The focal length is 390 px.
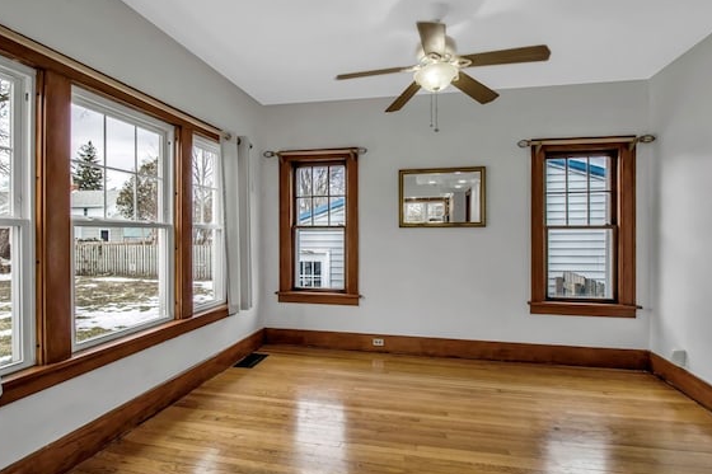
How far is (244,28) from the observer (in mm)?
2819

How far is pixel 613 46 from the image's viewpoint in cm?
313

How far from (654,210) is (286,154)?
3.69 metres

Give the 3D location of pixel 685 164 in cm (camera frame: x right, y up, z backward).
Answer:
(269, 59, -323)

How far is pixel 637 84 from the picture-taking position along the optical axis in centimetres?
378

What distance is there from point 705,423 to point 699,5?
9.16 feet

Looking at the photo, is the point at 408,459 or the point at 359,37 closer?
the point at 408,459

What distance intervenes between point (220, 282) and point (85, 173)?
170 centimetres

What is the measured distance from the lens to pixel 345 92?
13.4 ft

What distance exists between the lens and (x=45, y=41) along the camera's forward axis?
6.57ft

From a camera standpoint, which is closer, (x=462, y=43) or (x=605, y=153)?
(x=462, y=43)

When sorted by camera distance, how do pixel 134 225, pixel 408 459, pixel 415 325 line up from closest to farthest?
pixel 408 459 < pixel 134 225 < pixel 415 325

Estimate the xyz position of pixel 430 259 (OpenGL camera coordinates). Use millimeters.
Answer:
(790, -247, -4154)

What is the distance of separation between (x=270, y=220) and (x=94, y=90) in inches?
92.3

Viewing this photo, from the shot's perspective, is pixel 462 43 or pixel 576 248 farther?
pixel 576 248

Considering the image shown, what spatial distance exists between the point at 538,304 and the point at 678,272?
1.13m

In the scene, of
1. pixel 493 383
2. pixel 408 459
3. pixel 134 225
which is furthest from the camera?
pixel 493 383

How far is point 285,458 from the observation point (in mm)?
2224

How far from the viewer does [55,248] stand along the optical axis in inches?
81.2

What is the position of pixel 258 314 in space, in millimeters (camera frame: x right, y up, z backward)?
(-1126, -897, -4430)

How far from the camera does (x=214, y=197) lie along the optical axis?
3.71 metres

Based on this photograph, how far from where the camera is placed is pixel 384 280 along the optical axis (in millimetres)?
4265

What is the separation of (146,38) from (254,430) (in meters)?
2.79
